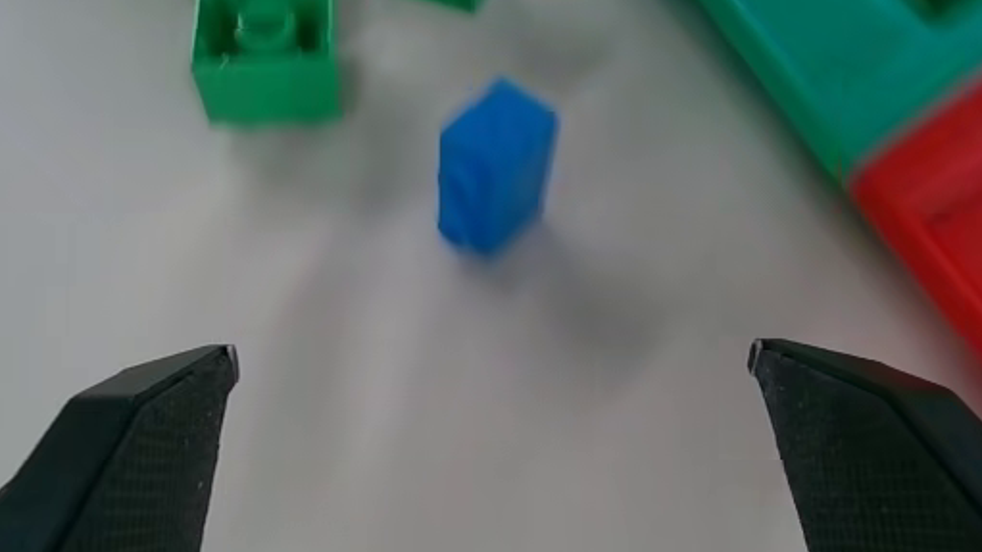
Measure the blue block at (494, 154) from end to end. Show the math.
Physical size ≈ 3.9 cm
Opposite edges: (471, 252), (512, 82)
Size in the image = √((512 - 471)² + (252 - 82)²) = 175 px
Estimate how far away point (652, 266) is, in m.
0.180
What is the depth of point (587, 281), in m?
0.178
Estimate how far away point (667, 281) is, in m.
0.178
